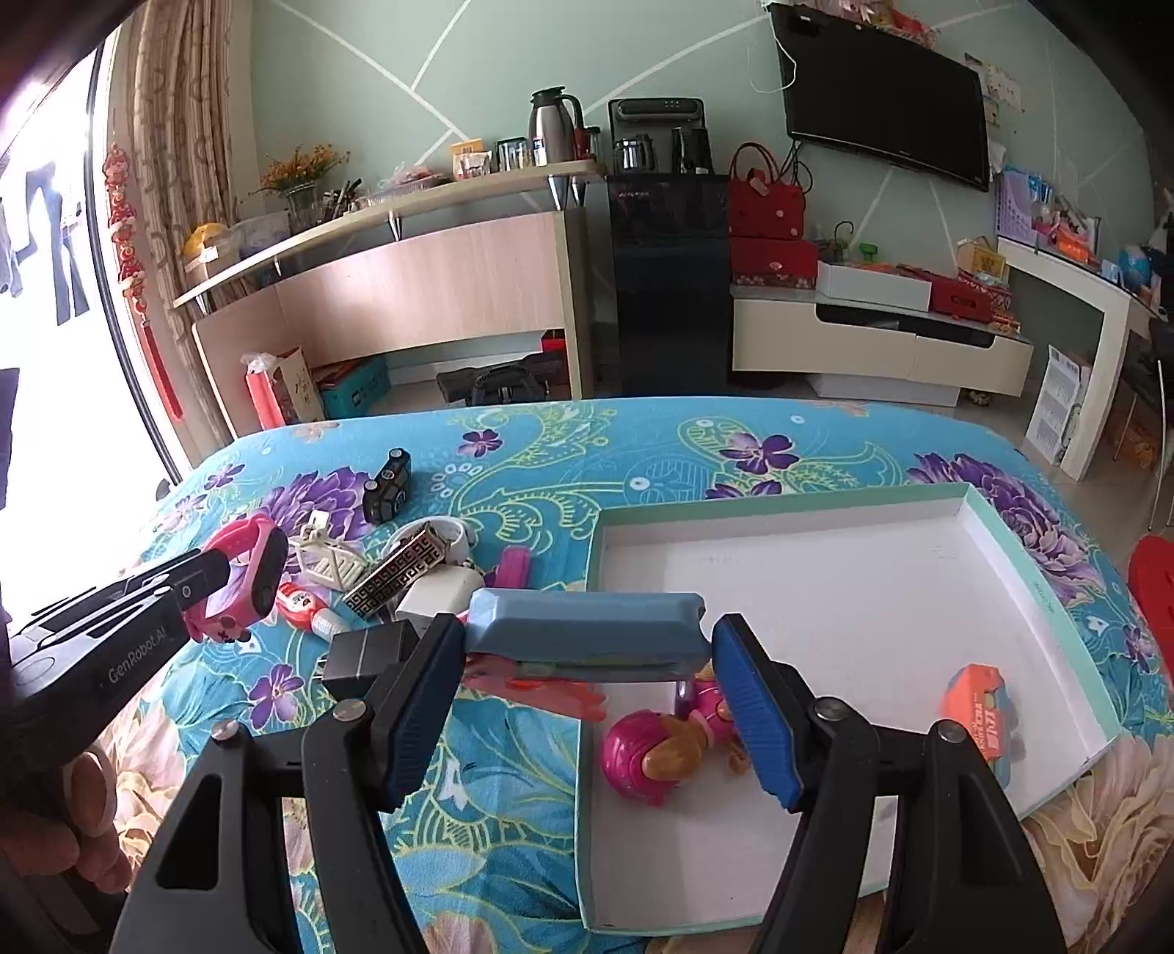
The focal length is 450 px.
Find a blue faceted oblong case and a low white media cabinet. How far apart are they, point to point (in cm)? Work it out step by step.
Blue faceted oblong case: at (588, 624), depth ≈ 11.2 cm
Low white media cabinet: at (874, 353), depth ≈ 116.5 cm
Difference across the image ≈ 105.9 cm
Depth difference = 116.5 - 11.2 = 105.3 cm
Straight-line distance = sqrt(difference across the image^2 + depth difference^2) = sqrt(105.9^2 + 105.3^2) = 149.3 cm
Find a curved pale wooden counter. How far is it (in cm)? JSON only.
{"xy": [412, 287], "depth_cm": 133.5}
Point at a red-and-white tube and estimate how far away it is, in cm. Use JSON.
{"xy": [309, 610], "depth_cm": 24.8}
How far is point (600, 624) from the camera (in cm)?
11.2
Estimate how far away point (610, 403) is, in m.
0.445
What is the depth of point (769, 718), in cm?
7.6
